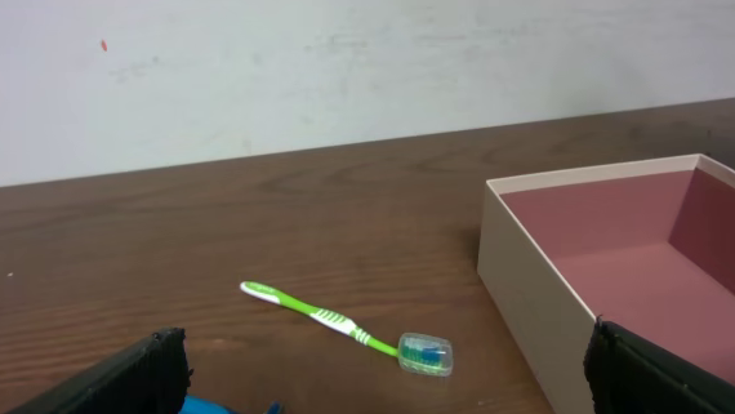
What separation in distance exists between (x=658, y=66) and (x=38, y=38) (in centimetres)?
87.1

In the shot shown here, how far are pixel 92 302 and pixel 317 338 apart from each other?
0.209 m

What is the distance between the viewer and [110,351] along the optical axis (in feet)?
1.054

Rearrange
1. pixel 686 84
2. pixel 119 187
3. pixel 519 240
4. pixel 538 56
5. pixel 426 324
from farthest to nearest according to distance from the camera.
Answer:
1. pixel 686 84
2. pixel 538 56
3. pixel 119 187
4. pixel 426 324
5. pixel 519 240

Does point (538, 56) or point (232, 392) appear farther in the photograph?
point (538, 56)

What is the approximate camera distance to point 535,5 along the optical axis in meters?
0.567

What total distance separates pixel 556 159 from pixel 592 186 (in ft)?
0.740

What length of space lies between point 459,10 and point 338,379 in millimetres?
488

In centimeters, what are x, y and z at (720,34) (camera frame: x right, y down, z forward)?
(56.2, -27.5, 64.1)

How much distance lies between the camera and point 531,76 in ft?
2.043

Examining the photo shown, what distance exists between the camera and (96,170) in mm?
590

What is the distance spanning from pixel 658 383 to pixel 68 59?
2.107 ft

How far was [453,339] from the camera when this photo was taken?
0.309 metres

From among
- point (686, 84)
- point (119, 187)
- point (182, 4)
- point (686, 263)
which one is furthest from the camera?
point (686, 84)

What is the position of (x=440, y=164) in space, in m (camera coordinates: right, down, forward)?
(0.097, -0.057, 0.554)

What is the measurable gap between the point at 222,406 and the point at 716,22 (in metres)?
0.842

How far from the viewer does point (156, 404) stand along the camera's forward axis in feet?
0.288

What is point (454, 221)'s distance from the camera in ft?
1.439

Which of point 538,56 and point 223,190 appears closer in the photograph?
point 223,190

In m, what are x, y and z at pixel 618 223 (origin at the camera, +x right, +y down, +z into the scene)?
(0.221, 0.015, 0.361)

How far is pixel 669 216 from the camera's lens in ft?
1.192

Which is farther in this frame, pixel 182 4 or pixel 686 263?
pixel 182 4

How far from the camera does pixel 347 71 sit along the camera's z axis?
573 millimetres
